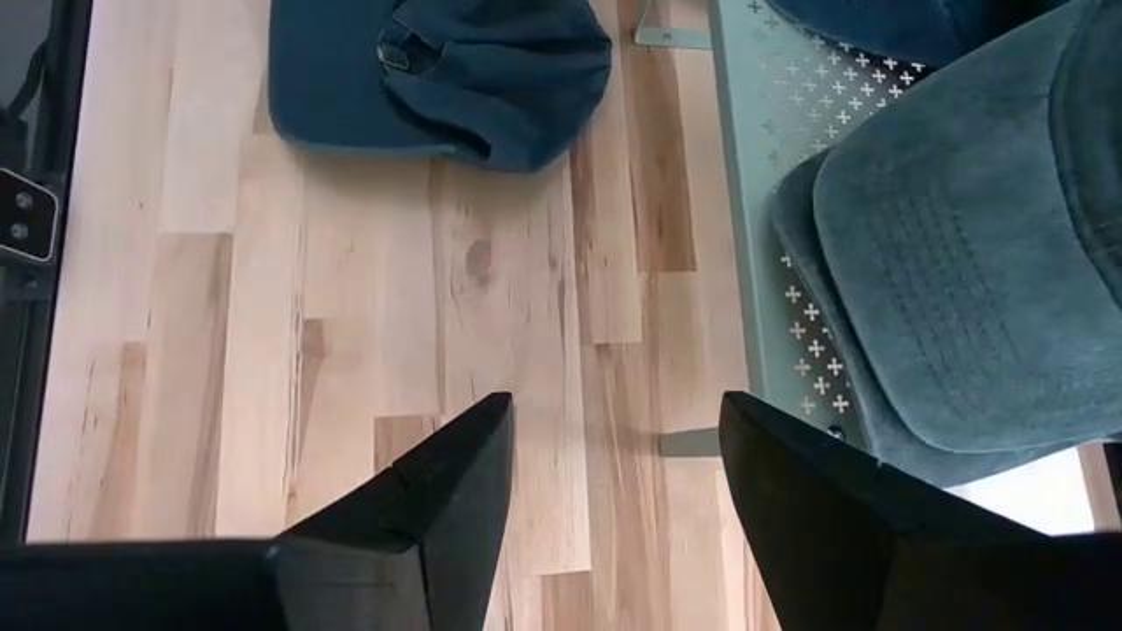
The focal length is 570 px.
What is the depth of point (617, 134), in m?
0.420
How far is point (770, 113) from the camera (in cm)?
26.4
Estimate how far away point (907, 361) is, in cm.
19.6
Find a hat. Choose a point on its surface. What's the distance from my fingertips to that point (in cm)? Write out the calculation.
Where the fingertips would meet: at (625, 412), depth ≈ 10.9 cm
Hat: at (465, 79), depth ≈ 38.4 cm
Forward = object depth − fingertip depth = 38.4 − 10.9 = 27.5 cm
Right of the fingertips ≈ -8.2 cm
Down from the fingertips ≈ -17.8 cm
Straight-line distance = √(forward² + right² + down²) = √(27.5² + (-8.2)² + (-17.8)²) = 33.8 cm
